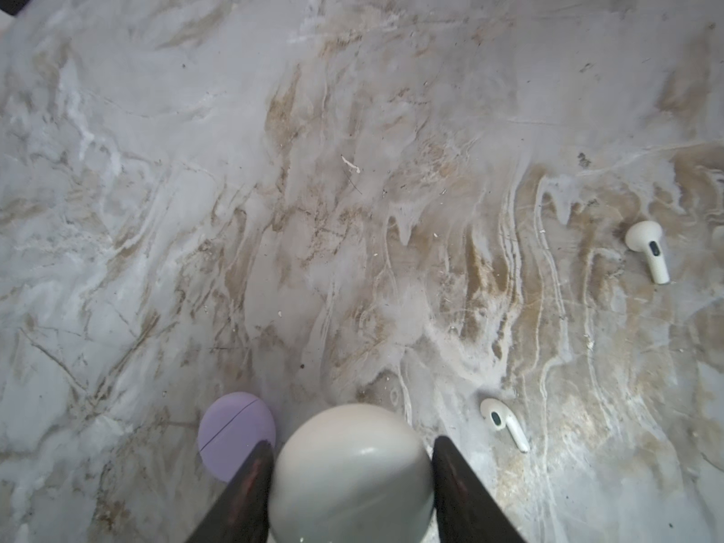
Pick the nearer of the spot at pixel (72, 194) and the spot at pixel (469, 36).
spot at pixel (469, 36)
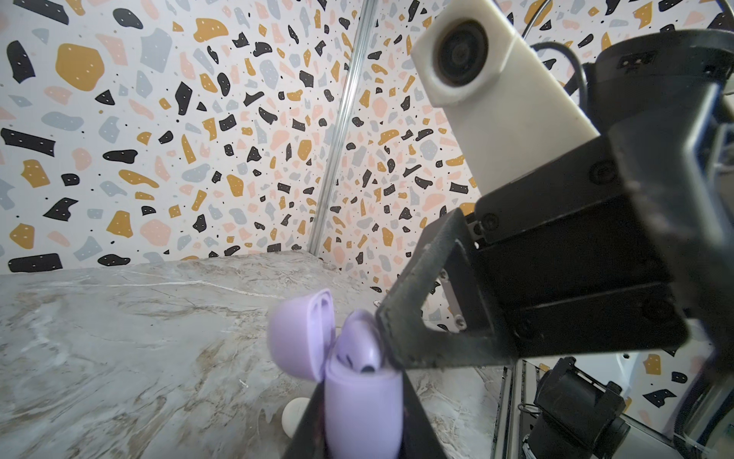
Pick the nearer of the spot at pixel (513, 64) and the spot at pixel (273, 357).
spot at pixel (273, 357)
